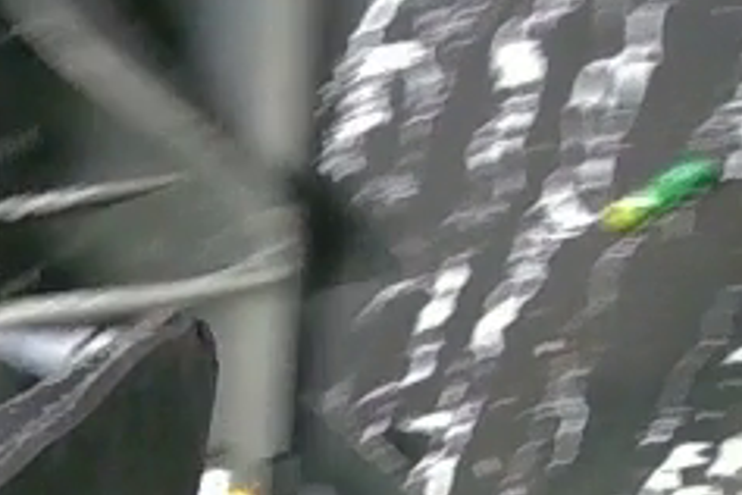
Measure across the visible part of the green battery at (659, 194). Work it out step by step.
Real span ≈ 4.8 cm
Edges: (606, 221), (718, 165)
Span in the image = sqrt((718 - 606)^2 + (221 - 165)^2) = 125 px
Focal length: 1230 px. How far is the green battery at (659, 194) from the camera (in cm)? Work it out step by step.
Distance = focal length * real span / span in the image = 1230 * 4.8 / 125 = 47.2 cm
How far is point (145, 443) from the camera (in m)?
0.124
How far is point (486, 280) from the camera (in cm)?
51.5
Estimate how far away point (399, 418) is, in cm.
52.6
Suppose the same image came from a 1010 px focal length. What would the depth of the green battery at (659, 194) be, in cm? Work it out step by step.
Distance = focal length * real span / span in the image = 1010 * 4.8 / 125 = 38.8 cm
